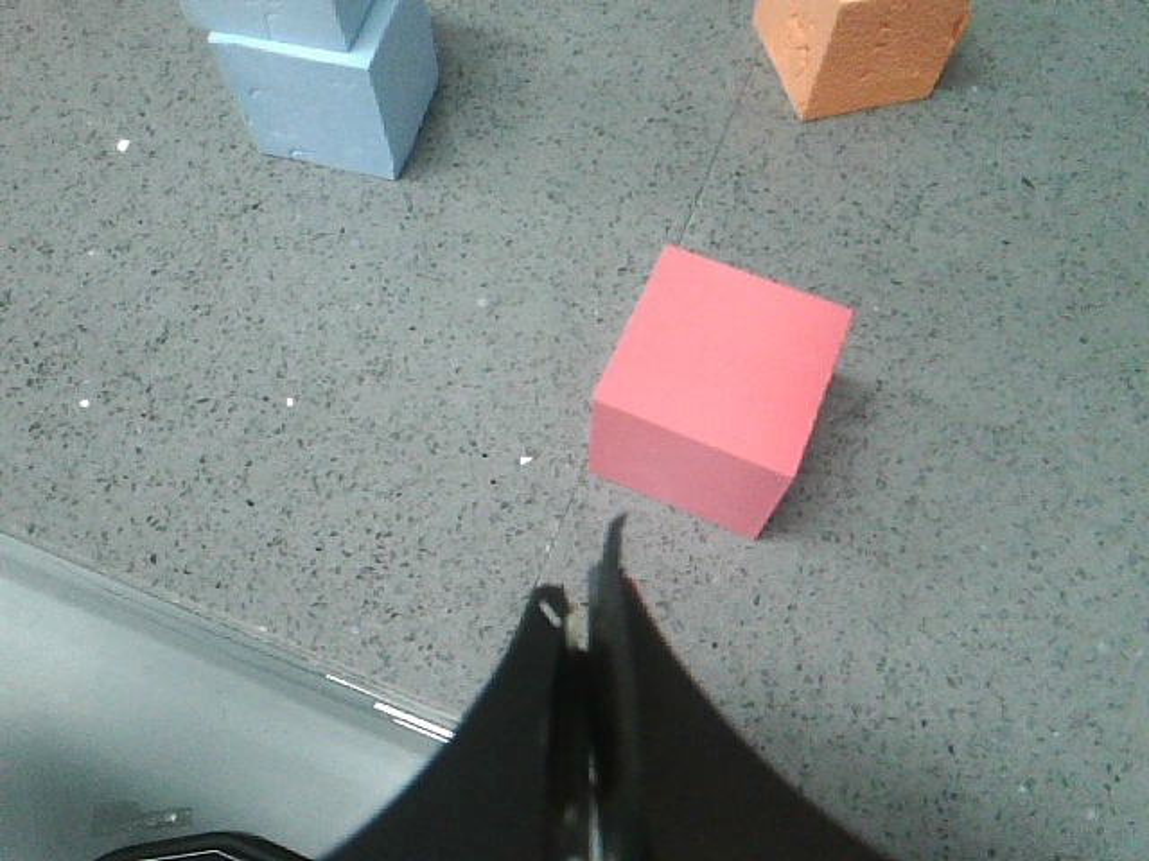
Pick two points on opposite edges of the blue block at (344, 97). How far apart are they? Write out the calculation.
True size ≈ 7.9 cm
Opposite edges: (245, 117), (437, 79)
Size in pixels = √((437 − 245)² + (117 − 79)²) = 196 px
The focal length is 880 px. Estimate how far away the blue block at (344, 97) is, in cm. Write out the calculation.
Depth = focal length × true size ÷ size in pixels = 880 × 7.9 ÷ 196 = 35.5 cm
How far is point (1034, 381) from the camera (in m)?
0.33
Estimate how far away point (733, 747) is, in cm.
7.6
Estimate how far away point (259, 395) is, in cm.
32.3
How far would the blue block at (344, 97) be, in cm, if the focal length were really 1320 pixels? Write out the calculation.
Depth = focal length × true size ÷ size in pixels = 1320 × 7.9 ÷ 196 = 53.2 cm
